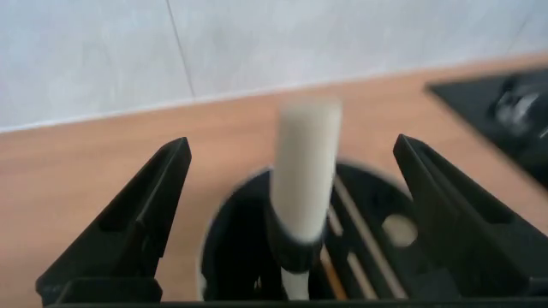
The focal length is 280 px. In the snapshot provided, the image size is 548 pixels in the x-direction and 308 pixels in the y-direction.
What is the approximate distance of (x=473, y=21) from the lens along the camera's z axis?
56.5 cm

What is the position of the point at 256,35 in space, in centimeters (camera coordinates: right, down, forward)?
(-3.6, -26.5, 60.2)

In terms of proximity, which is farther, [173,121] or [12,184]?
[173,121]

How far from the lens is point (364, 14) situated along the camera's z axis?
60.1cm

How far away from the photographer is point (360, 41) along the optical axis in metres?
0.635

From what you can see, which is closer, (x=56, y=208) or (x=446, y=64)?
(x=56, y=208)

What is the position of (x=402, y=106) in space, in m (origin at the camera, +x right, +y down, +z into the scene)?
(0.278, -0.109, 0.591)

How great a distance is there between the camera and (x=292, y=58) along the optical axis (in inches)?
25.97

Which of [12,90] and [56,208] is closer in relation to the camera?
[56,208]

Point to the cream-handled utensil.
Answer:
[304,162]

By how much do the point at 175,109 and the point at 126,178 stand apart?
0.708 ft

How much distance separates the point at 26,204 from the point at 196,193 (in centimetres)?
26.5

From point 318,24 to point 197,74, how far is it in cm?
29.4

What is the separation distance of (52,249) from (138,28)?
424mm

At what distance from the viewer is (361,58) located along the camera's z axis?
66.7cm

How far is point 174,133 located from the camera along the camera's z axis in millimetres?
565

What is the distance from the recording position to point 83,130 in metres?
0.571

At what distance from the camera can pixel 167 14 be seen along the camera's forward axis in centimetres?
54.0
